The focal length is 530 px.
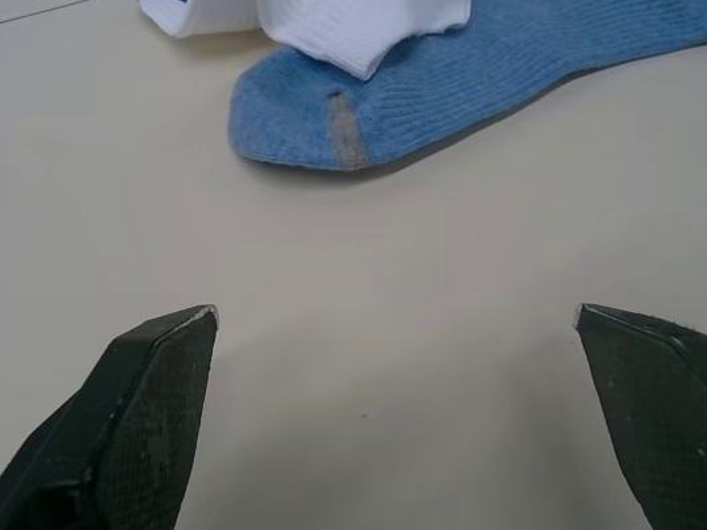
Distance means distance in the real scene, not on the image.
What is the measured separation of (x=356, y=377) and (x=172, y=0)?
170 millimetres

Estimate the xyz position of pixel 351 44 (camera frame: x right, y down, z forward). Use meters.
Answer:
(-0.001, -0.075, 0.179)

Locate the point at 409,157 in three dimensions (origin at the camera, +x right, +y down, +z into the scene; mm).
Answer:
(18, -35, 171)

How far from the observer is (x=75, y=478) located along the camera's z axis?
5.5 centimetres

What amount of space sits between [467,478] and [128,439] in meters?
0.071

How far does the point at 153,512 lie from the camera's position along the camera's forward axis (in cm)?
6.8

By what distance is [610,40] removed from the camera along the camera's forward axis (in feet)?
0.649

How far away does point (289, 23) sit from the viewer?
18.5 centimetres

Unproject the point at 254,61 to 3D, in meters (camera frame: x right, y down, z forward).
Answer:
(-0.037, -0.077, 0.199)

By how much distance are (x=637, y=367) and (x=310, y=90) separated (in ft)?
0.450

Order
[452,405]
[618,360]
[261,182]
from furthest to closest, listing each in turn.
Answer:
1. [261,182]
2. [452,405]
3. [618,360]

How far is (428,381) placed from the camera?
12.3 cm

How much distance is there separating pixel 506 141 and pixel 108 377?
14.6 centimetres

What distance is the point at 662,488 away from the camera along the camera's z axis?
0.241ft

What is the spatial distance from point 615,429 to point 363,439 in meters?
0.051

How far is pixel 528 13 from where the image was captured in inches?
8.05

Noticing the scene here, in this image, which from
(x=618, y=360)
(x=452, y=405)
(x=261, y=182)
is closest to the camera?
(x=618, y=360)

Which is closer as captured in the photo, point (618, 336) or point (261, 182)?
point (618, 336)

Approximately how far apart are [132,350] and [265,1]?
147 millimetres

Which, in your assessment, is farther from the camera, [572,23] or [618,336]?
[572,23]

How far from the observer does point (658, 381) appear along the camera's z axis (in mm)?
75

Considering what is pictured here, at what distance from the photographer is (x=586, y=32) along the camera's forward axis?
0.653ft

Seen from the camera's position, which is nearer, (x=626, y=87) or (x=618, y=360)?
(x=618, y=360)
